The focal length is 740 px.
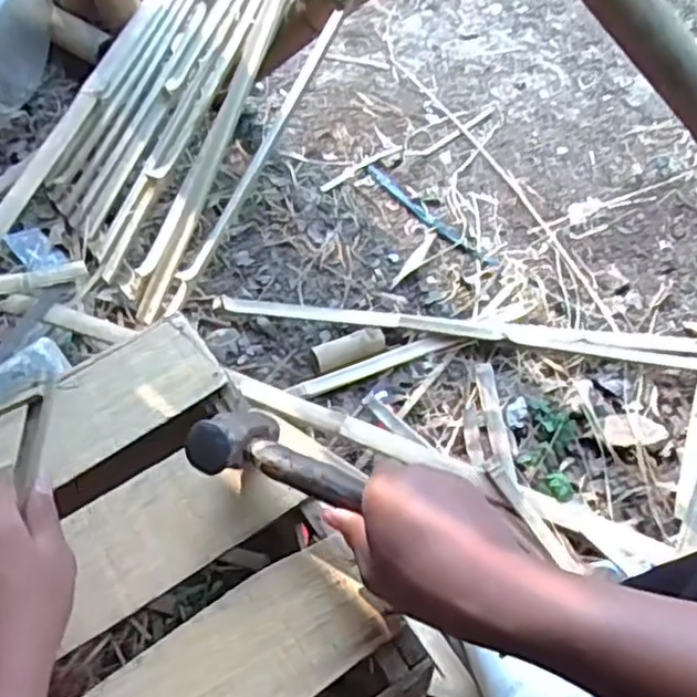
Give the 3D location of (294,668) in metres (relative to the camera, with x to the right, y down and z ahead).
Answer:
(-0.035, 0.211, 0.488)

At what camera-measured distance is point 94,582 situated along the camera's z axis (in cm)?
52.9

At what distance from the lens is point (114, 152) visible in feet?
3.724

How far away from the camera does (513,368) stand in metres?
1.002

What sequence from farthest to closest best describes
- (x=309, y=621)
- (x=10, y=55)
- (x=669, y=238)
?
(x=10, y=55)
(x=669, y=238)
(x=309, y=621)

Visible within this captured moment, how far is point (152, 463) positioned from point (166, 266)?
44.1cm

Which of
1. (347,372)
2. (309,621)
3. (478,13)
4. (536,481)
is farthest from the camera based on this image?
(478,13)

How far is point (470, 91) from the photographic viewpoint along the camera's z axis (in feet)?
4.341

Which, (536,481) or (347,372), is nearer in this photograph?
(536,481)

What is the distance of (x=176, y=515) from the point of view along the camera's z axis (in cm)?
55.8

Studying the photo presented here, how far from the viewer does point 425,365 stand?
102.0cm

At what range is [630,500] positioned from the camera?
35.95 inches

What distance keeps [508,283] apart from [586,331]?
13.0 cm

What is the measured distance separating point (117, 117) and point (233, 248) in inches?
11.01

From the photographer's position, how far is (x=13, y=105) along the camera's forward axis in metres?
1.261

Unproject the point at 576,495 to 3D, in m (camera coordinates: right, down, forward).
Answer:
(0.282, 0.181, 0.915)

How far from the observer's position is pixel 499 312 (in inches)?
41.42

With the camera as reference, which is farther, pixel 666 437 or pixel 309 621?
pixel 666 437

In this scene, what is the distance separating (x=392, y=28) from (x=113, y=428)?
1.106 meters

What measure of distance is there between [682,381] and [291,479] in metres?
0.682

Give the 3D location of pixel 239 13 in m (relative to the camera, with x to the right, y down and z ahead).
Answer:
(-0.141, -0.434, 0.963)

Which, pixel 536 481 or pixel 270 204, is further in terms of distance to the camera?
pixel 270 204

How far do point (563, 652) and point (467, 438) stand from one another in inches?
23.51
